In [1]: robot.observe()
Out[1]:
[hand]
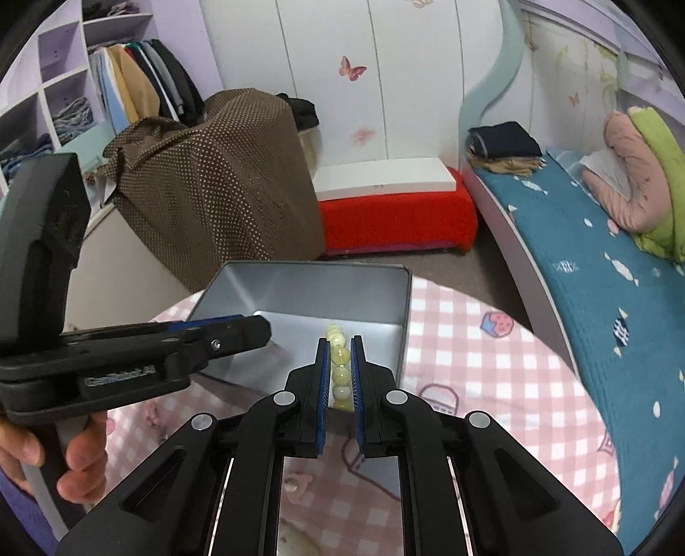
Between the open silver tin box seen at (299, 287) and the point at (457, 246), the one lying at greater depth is the point at (457, 246).
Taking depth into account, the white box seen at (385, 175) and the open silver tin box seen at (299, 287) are 107 centimeters apart.
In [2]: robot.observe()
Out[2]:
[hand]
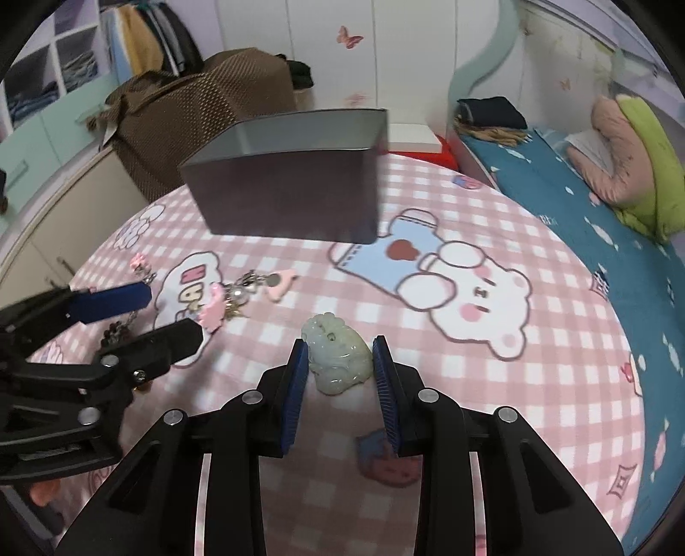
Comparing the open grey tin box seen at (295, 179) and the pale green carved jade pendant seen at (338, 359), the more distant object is the open grey tin box.
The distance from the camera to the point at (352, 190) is 15 centimeters.
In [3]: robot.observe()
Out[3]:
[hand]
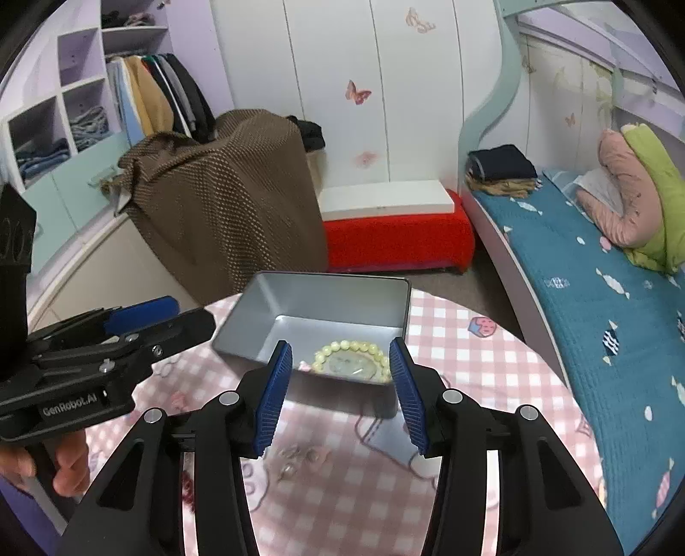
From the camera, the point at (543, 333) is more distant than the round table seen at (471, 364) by 34 centimeters.
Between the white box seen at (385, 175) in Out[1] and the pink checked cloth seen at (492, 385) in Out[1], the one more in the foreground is the pink checked cloth.
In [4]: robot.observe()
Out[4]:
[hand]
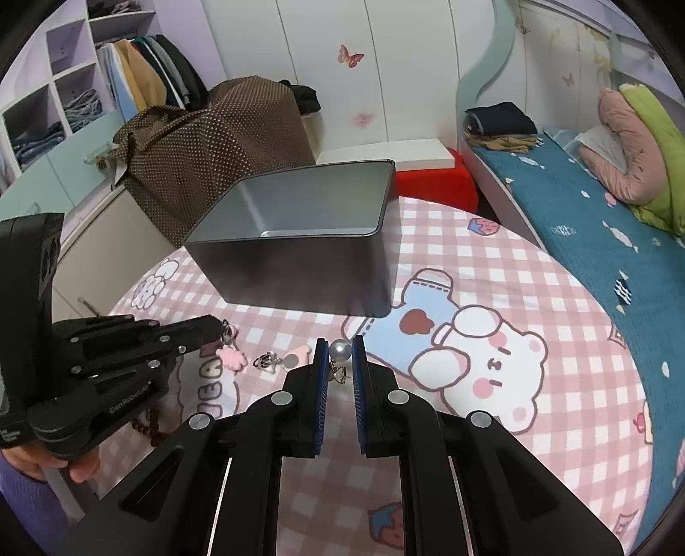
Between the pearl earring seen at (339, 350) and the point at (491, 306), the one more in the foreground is the pearl earring seen at (339, 350).
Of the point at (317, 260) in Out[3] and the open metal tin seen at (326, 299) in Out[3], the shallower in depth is the open metal tin seen at (326, 299) in Out[3].
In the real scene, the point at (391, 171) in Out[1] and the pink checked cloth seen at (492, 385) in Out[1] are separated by 115 centimeters, point to point.
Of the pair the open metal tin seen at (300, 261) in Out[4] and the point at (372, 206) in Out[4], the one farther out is the point at (372, 206) in Out[4].
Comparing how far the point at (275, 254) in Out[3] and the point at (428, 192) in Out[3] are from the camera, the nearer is the point at (275, 254) in Out[3].
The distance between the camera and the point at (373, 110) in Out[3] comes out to 109 centimeters.
